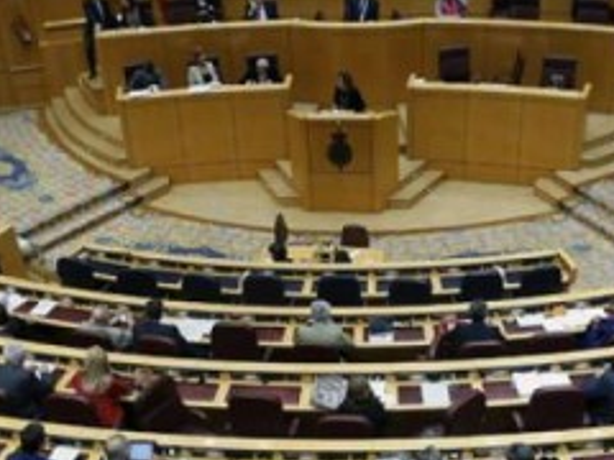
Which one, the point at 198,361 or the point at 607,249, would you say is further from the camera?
the point at 607,249

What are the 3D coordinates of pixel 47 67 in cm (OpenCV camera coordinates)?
(-465, -292, 1735)

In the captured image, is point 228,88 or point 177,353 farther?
point 228,88

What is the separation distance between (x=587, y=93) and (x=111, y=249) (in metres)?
6.94

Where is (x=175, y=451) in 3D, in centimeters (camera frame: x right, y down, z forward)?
(-101, 172, 747)

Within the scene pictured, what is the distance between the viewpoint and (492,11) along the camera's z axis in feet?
52.3

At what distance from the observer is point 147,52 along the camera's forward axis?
50.5 ft

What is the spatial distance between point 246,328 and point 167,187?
6.28 m

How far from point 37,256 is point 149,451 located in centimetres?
684

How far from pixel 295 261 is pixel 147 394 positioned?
4342 mm

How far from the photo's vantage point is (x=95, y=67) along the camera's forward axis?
17211mm

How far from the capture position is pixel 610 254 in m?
12.7

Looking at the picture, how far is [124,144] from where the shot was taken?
1527cm

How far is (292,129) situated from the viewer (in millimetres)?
13881

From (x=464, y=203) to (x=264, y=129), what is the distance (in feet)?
10.8

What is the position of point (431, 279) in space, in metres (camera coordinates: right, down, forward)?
(1.39, 0.55, 10.60)

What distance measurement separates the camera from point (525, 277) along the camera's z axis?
33.8ft

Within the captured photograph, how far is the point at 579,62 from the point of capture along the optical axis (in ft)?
48.2

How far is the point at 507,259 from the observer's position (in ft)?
35.2

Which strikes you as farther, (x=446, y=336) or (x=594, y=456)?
(x=446, y=336)

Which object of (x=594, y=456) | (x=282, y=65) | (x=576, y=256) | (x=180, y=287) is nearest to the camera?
(x=594, y=456)

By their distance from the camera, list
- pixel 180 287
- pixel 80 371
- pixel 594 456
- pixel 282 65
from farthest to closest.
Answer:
pixel 282 65 → pixel 180 287 → pixel 80 371 → pixel 594 456

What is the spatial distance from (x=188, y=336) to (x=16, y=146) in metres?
8.41
